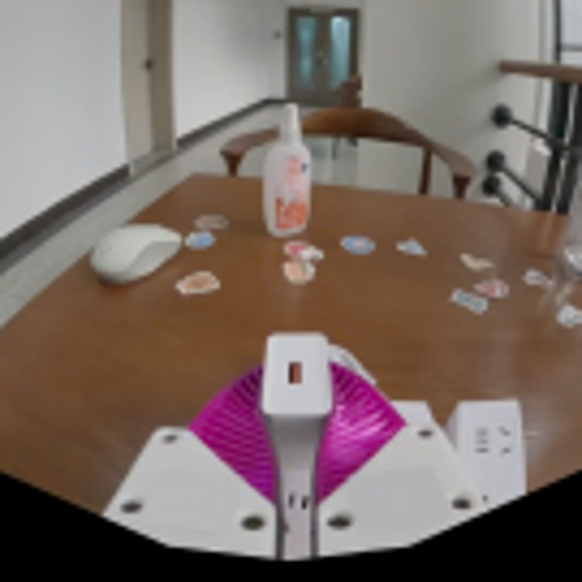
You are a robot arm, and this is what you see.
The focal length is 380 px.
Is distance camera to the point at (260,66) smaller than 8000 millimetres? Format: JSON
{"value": true}
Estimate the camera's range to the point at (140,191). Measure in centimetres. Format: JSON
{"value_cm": 268.8}
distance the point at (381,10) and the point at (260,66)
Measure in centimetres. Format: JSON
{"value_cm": 569.4}
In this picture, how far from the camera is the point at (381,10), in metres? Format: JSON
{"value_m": 1.200}
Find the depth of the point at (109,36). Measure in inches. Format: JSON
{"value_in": 84.1}
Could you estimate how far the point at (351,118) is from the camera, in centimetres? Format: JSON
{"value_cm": 100.5}
